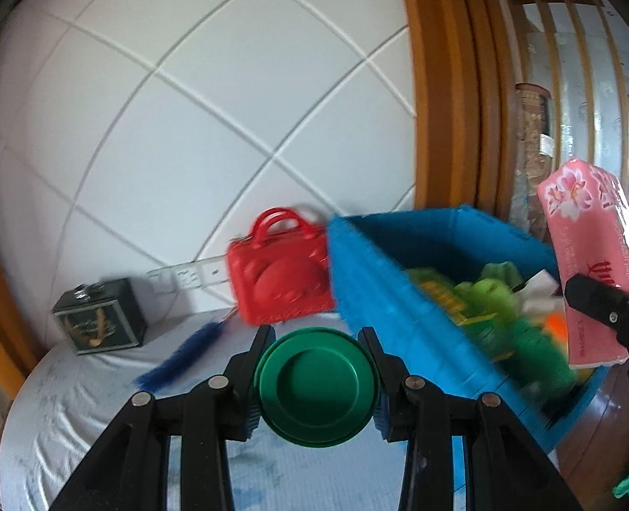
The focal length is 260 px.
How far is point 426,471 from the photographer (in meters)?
0.039

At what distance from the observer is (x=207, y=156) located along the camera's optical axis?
608 mm

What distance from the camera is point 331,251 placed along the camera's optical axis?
1.949 feet

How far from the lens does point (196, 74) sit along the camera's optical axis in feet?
1.661

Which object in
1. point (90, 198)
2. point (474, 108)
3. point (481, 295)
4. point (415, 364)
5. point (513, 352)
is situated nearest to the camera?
point (513, 352)

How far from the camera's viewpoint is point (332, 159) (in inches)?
28.35

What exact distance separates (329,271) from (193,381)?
1.422 ft

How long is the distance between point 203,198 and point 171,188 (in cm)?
9.4

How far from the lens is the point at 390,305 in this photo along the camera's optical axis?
32.7cm

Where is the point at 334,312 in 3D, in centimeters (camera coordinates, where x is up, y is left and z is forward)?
(-16.2, -5.8, 74.0)

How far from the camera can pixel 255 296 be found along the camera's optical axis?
631mm

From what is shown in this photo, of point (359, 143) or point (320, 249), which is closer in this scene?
point (320, 249)

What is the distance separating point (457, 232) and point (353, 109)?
0.462 m

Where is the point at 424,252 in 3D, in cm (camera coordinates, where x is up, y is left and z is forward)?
(1.0, -29.9, 67.3)

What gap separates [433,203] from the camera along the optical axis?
76.2cm

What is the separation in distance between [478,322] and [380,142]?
2.172ft

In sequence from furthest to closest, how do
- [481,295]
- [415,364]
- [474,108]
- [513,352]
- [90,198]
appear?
[474,108] > [90,198] > [481,295] > [415,364] > [513,352]

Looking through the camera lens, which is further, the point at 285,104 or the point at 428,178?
the point at 428,178

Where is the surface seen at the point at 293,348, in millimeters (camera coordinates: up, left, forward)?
(-29, 7, 79)

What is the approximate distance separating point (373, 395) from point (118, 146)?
761mm

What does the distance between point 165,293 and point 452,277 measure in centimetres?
85.5

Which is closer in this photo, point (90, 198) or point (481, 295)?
point (481, 295)

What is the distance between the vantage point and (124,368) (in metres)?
0.530
